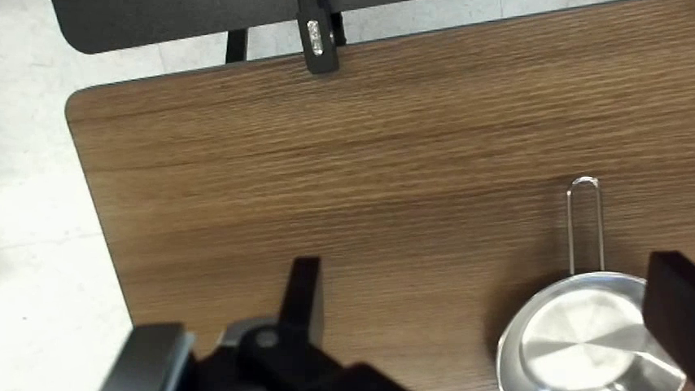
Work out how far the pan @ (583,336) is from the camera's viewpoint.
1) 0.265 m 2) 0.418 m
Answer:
2) 0.418 m
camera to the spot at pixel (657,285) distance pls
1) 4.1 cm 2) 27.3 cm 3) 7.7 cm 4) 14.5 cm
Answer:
4) 14.5 cm
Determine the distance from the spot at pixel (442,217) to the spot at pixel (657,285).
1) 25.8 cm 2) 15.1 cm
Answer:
1) 25.8 cm
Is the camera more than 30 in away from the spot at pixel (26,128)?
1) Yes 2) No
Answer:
1) Yes
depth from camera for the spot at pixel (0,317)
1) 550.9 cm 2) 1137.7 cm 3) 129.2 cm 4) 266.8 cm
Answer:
3) 129.2 cm
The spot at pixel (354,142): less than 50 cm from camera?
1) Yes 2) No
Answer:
1) Yes
